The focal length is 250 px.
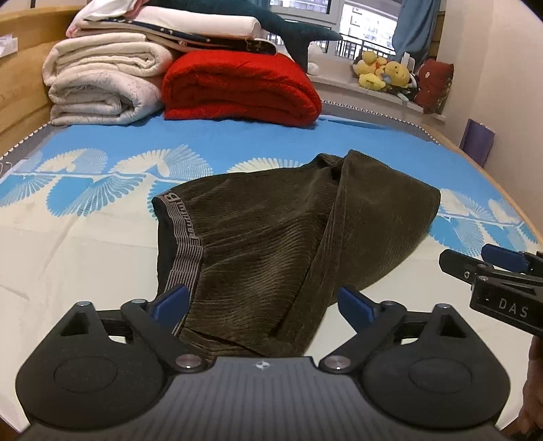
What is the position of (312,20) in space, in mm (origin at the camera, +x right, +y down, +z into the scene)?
(387, -1724, 1560)

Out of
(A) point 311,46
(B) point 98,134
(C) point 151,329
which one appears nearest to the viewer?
(C) point 151,329

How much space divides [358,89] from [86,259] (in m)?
1.45

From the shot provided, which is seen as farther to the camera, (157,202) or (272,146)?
(272,146)

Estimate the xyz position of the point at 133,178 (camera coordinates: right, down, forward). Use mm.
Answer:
(-307, -109, 519)

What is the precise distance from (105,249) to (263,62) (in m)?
0.75

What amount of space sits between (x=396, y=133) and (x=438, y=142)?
1.114 ft

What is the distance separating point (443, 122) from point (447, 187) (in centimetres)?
91.2

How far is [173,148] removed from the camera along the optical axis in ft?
2.14

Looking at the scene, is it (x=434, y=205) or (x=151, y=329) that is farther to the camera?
(x=434, y=205)

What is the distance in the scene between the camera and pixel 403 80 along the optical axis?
3.874 ft

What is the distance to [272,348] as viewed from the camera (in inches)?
9.86

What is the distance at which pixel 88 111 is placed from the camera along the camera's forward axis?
74.5 cm

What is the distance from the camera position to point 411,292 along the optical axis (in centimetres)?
37.4

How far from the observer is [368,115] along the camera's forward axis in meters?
1.19

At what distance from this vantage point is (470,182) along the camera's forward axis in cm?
77.8

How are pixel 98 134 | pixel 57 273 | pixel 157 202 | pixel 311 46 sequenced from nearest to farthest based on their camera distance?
pixel 57 273, pixel 157 202, pixel 98 134, pixel 311 46

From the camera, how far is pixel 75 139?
0.67 m

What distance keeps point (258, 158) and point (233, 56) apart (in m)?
0.42

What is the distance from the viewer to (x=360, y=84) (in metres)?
1.23

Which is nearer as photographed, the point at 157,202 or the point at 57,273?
the point at 57,273

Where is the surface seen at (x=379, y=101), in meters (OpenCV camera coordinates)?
(0.665, -0.724, 1.236)

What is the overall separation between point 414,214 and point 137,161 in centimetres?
66.5
